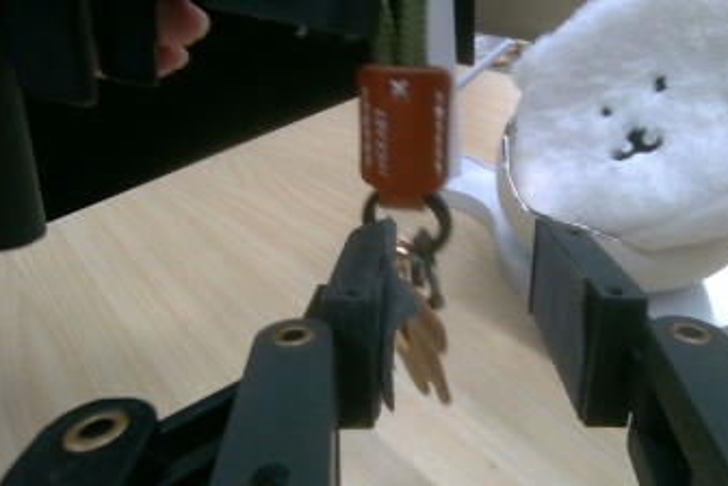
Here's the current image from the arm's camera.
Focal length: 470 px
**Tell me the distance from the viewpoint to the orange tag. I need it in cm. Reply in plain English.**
The z-distance from the camera to the orange tag is 10.9 centimetres.

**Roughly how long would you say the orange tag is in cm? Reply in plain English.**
Measured end to end, the orange tag is approximately 3.2 centimetres.

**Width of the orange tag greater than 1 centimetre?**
Yes

